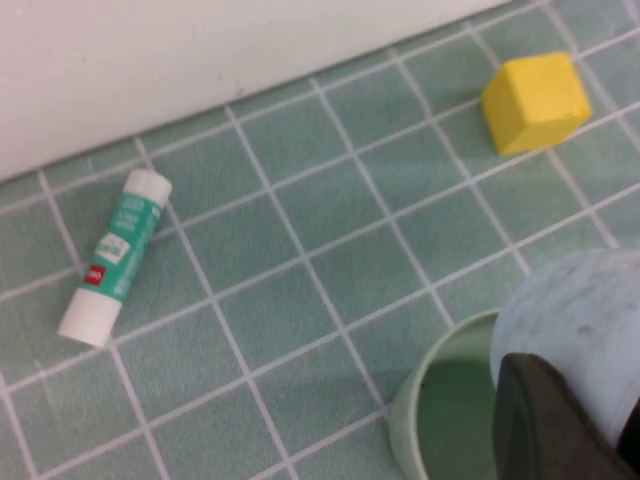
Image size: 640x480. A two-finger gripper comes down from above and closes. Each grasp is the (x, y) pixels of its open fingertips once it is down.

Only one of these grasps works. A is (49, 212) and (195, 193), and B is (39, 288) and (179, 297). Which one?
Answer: B

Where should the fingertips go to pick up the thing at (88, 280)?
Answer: [[76, 248], [170, 277]]

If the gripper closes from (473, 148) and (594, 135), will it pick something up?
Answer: Yes

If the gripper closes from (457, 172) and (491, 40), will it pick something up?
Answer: No

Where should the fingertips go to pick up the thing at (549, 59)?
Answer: [[452, 136], [593, 96]]

